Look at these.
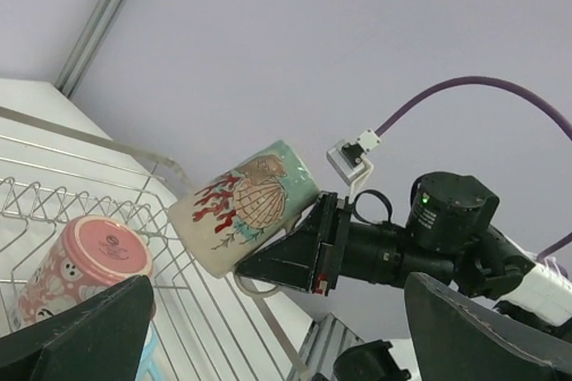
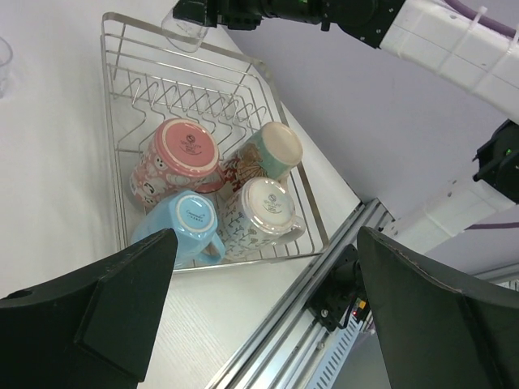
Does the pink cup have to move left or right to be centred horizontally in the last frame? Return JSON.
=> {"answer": "right"}
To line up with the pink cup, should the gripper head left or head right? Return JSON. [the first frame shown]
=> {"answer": "left"}
